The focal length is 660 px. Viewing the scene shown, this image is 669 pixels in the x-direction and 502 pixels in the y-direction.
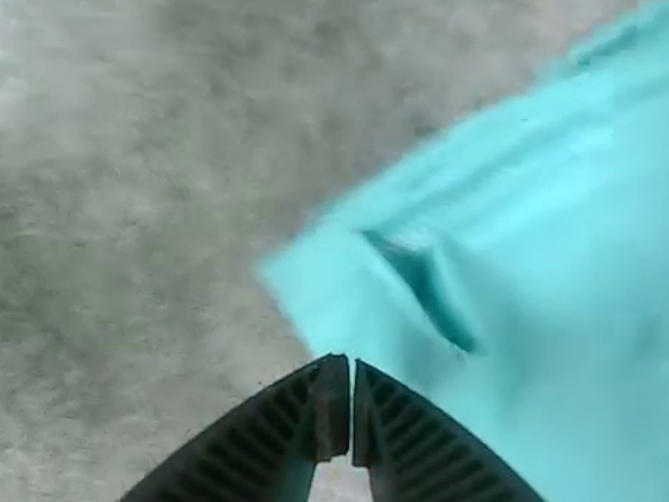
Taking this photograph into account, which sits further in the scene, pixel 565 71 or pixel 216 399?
pixel 216 399

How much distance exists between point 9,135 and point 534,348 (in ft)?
0.52

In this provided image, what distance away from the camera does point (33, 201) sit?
19.4 centimetres

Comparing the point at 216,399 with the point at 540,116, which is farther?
the point at 216,399

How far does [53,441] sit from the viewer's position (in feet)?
0.73

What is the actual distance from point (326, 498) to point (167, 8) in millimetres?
161

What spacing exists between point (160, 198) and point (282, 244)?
36 millimetres

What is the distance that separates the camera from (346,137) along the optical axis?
183 millimetres

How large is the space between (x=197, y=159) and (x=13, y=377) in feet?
0.30

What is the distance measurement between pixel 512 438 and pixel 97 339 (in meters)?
0.13

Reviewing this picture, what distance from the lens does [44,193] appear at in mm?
192

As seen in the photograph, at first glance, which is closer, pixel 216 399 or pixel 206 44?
pixel 206 44

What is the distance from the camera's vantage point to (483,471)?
0.10 m

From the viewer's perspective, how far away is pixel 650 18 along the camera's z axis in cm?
16.7

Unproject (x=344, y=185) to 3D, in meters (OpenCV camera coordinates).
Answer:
(0.003, -0.018, 0.188)

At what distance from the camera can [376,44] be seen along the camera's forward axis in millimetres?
174

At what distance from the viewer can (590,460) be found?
0.673 ft

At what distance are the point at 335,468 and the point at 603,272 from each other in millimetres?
110

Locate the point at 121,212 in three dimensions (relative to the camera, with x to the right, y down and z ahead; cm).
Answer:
(-6.0, -1.1, 19.3)

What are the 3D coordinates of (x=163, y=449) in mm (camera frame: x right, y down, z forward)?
(-56, 66, 224)

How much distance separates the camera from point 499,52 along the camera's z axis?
173 mm
